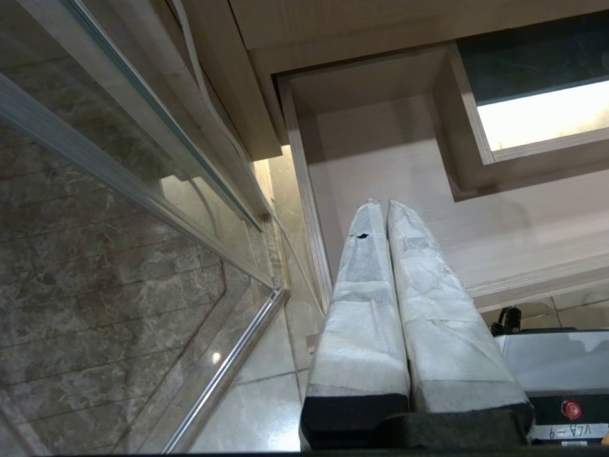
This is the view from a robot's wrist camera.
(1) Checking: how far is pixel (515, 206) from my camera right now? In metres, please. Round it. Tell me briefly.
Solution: The depth of pixel (515, 206) is 0.67 metres.
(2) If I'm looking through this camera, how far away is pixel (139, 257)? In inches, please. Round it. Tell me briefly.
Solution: The distance between the lens and pixel (139, 257) is 37 inches.
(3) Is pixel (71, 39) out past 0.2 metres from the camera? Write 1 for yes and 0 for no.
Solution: 1
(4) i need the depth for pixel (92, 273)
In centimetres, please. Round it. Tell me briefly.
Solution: The distance between the lens and pixel (92, 273) is 93 centimetres.
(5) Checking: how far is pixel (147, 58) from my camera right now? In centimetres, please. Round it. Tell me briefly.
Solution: Along the camera's viewing axis, pixel (147, 58) is 41 centimetres out.
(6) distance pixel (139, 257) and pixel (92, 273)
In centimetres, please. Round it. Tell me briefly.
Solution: The vector from pixel (139, 257) to pixel (92, 273) has a length of 10 centimetres.
